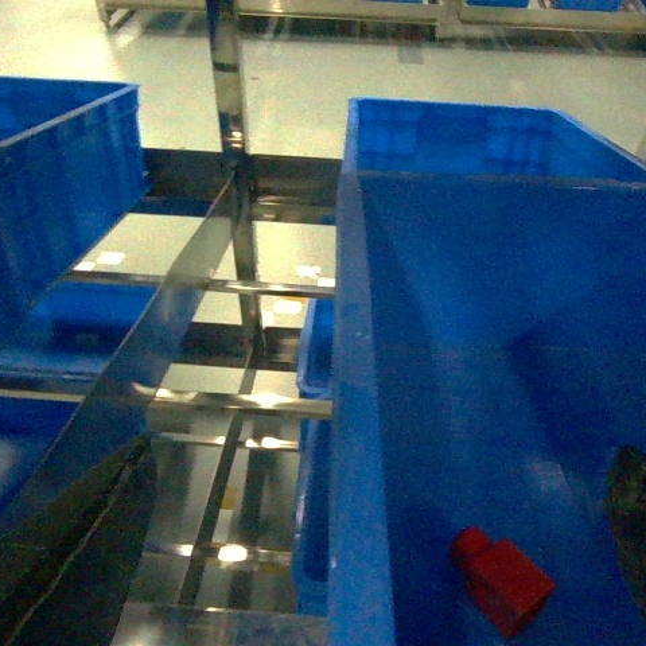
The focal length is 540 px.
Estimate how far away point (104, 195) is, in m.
0.734
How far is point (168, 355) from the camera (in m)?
0.574
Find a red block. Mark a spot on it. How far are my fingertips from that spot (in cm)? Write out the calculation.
Where the fingertips would meet: at (376, 456), depth ≈ 10.1 cm
Red block: at (502, 578), depth ≈ 30.1 cm
Forward = object depth - fingertip depth = 30.1 - 10.1 = 20.0 cm
Right of the fingertips ≈ 9.0 cm
Down from the fingertips ≈ 11.5 cm
Total distance = √(forward² + right² + down²) = √(20.0² + 9.0² + 11.5²) = 24.8 cm
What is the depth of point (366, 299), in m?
0.285
